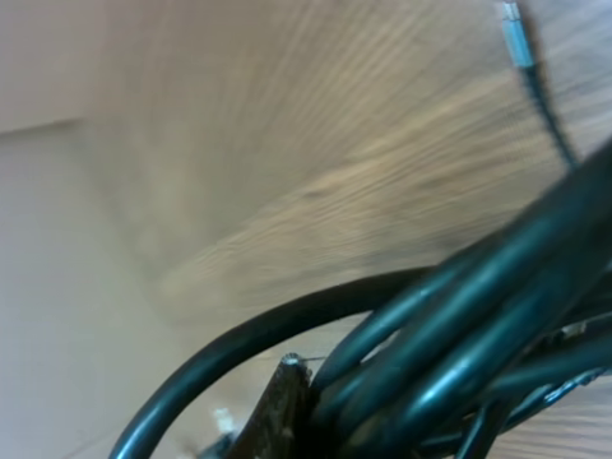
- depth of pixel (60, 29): 61.9 centimeters
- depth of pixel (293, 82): 31.8 centimeters
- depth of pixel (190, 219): 60.5 centimeters
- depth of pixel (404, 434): 6.7 centimeters
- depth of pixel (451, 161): 23.7 centimeters
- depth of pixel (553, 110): 18.3 centimeters
